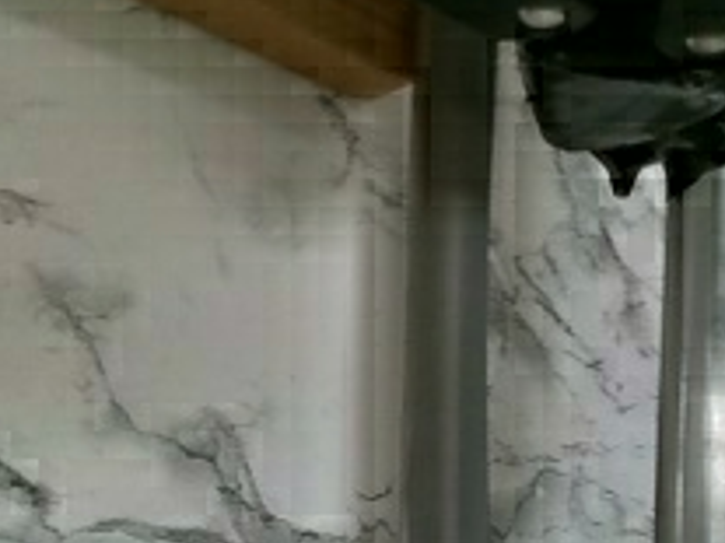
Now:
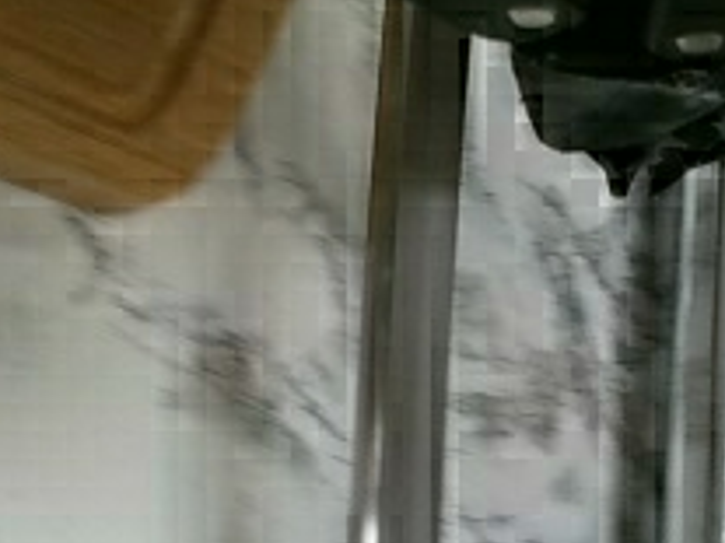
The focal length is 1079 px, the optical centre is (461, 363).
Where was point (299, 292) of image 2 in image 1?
[531, 184]
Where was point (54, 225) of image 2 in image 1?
[313, 108]
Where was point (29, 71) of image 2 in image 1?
out of view
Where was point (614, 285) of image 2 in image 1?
out of view
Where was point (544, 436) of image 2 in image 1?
out of view
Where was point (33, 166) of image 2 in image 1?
[305, 39]
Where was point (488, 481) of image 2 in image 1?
hidden
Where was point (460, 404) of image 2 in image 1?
hidden
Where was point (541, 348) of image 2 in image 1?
out of view
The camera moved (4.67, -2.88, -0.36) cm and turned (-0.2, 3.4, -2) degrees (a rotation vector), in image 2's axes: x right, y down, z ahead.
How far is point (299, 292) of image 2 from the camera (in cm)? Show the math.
Same point in image 1: (531, 184)
Lens distortion: small
Without the rotation = (531, 184) rotated by (0.2, -3.4, 2) degrees = (473, 182)
Disparity in x = 473 - 299 = 174 px
Pixels from centre = 473 - 461 = 12 px
Depth = (focal length · move right - pixels from centre · move ahead) / disparity = (1079 · 4.67 - 12 · (-0.36)) / 174 = (5038.93 - (-4.32)) / 174 = 5043.25 / 174 = 29.0 cm
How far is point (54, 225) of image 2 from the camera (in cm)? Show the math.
Same point in image 1: (313, 108)
Lens distortion: small
Without the rotation = (313, 108) rotated by (0.2, -3.4, 2) degrees = (256, 95)
Disparity in x = 256 - 54 = 202 px
Pixels from centre = 256 - 461 = -205 px
Depth = (focal length · move right - pixels from centre · move ahead) / disparity = (1079 · 4.67 - (-205) · (-0.36)) / 202 = (5038.93 - 73.8) / 202 = 4965.13 / 202 = 24.6 cm
